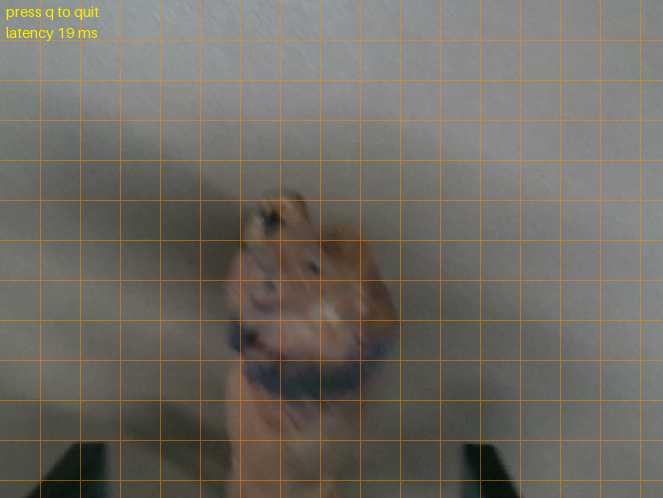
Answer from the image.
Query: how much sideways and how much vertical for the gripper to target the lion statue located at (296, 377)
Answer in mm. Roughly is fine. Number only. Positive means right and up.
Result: (4, 33)
